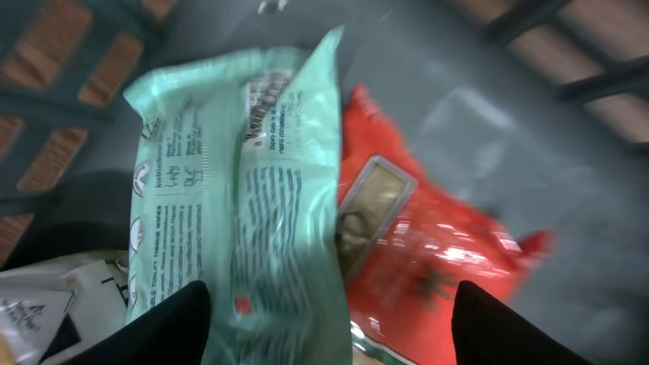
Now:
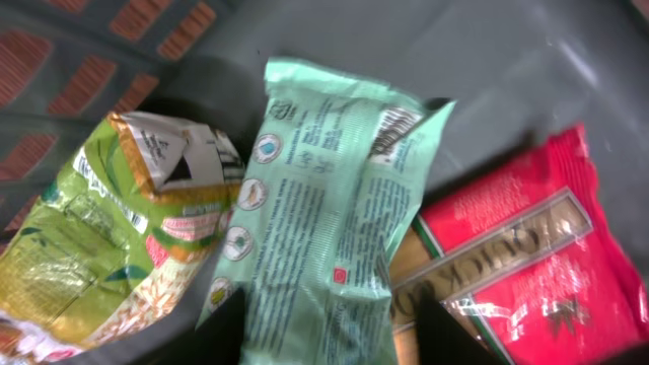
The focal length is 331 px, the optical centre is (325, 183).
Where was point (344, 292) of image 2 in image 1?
moved
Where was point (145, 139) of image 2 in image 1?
[8, 310]
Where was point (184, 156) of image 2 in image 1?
[69, 314]
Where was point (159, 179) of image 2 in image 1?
[31, 360]
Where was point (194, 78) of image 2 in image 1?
[84, 197]
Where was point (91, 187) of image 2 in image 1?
out of view
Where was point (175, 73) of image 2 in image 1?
[58, 199]
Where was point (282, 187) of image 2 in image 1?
moved
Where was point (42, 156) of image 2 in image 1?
out of view
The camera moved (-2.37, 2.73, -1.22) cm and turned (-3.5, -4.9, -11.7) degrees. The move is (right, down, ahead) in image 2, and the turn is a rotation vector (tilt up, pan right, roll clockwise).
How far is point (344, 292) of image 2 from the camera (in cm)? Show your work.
Match in image 1: it moved, so can't triangulate
Depth ≈ 8.1 cm
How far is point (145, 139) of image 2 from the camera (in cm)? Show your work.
Match in image 1: (8, 310)
Lens distortion: small
With the camera's turn undone = (8, 310) rotated by (3.5, 4.9, 11.7) degrees = (47, 221)
Parallax in x = 47 - 145 = -98 px
Pixels from centre = 47 - 325 = -278 px
Depth = (focal length · move right - pixels from centre · move ahead) / parallax = (331 · (-2.37) - (-278) · (-1.22)) / (-98) = (-784.47 - 339.16) / (-98) = -1123.63 / (-98) = 11.5 cm
